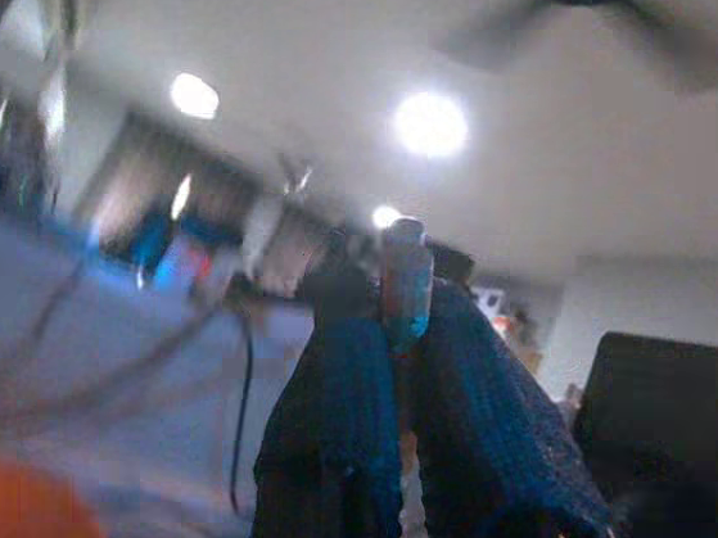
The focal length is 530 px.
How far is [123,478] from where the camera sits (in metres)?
0.517

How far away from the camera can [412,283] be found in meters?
0.079

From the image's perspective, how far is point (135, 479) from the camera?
0.523 meters

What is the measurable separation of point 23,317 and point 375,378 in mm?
513

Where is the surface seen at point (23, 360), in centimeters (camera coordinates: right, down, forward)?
(-31.4, 8.5, 47.4)

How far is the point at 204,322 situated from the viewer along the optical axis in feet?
1.788

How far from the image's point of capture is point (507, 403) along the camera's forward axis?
0.064 meters

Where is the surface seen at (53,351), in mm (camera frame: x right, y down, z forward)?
(-292, 79, 485)

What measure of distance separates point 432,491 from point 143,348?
1.675 ft

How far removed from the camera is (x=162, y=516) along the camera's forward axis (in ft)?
1.738

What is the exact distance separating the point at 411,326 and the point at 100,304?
498 mm

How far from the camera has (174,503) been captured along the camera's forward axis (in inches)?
21.31

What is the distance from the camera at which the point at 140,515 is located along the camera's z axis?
51.6 centimetres

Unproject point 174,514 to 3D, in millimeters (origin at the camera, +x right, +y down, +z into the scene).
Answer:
(-194, 257, 538)

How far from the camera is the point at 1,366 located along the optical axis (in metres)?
0.466
